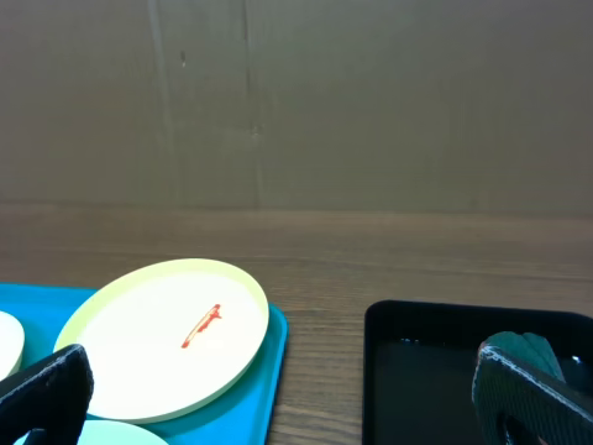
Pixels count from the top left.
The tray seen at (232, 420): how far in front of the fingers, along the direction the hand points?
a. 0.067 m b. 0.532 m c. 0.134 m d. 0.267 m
c. 0.134 m
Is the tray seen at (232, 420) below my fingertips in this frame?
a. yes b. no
a. yes
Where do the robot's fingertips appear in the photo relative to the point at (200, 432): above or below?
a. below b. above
b. above
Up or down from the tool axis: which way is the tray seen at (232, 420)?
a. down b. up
a. down
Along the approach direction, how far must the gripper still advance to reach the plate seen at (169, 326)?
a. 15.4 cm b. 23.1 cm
b. 23.1 cm
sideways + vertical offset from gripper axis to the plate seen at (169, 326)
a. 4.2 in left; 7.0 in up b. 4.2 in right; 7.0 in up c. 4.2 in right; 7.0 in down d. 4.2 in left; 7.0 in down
d. 4.2 in left; 7.0 in down
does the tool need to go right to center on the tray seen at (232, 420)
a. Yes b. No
b. No
